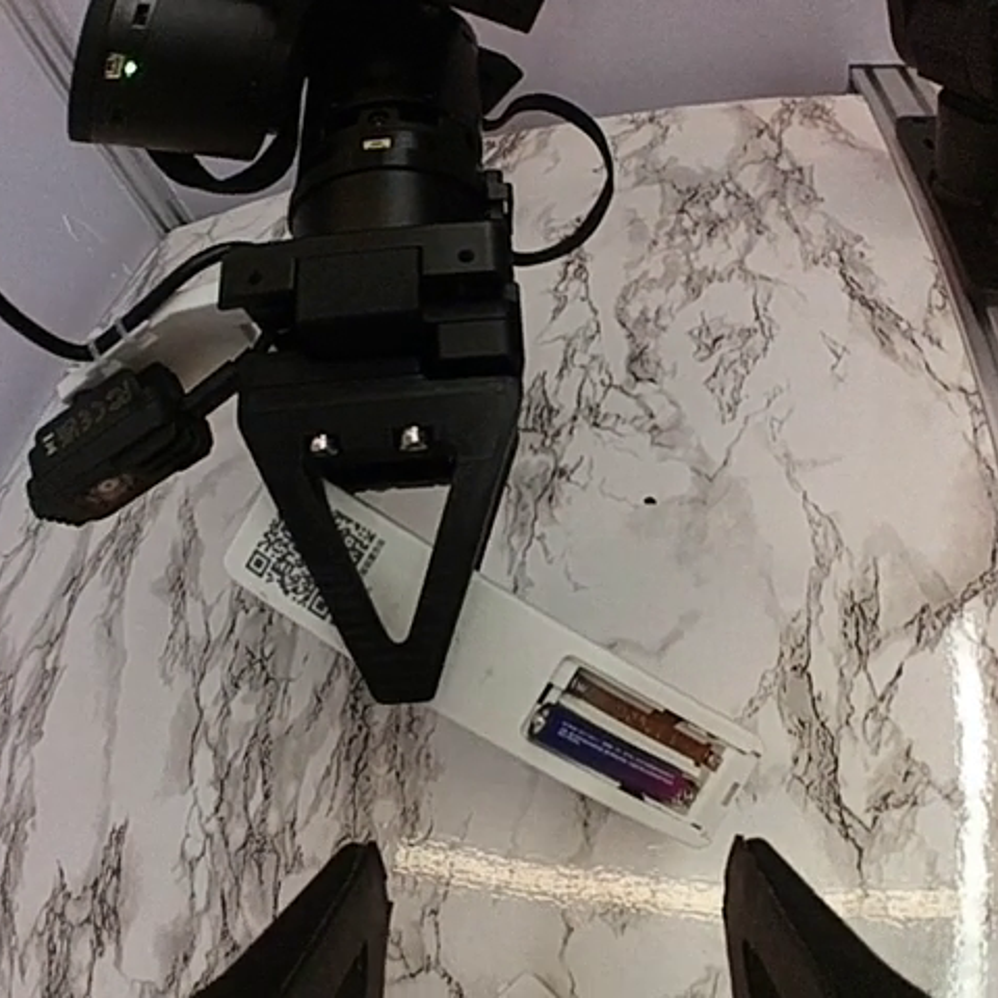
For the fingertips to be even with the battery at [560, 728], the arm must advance 6.9 centimeters.
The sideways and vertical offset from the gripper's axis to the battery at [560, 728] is 0.2 centimeters to the right and 3.1 centimeters down.
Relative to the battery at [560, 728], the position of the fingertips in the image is lower.
